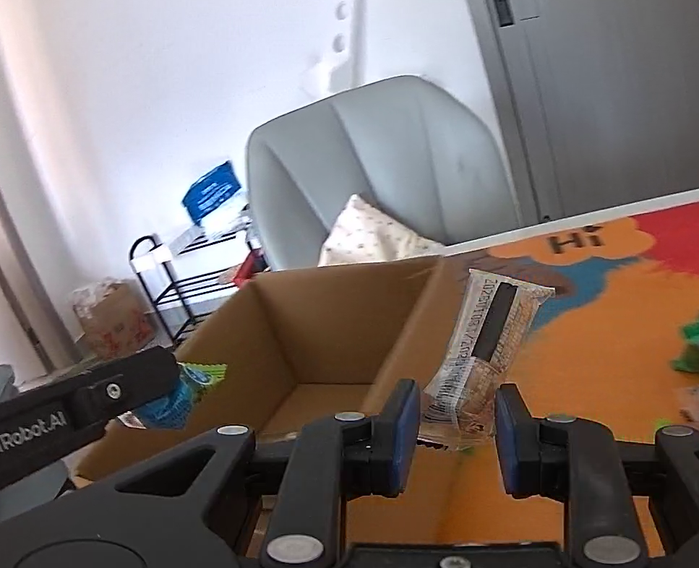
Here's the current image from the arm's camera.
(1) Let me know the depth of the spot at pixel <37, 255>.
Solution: 249.7 centimeters
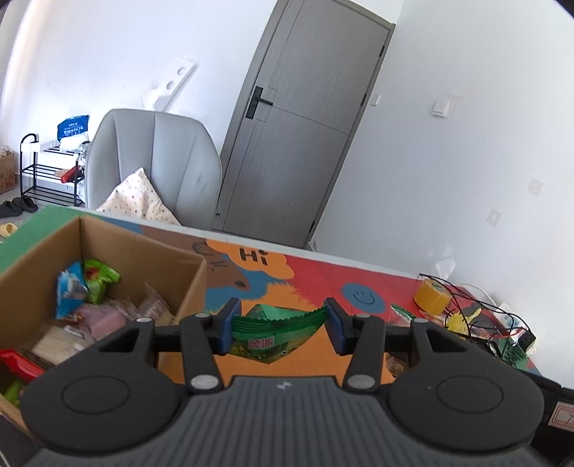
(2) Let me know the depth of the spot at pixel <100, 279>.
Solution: 23.1 centimeters
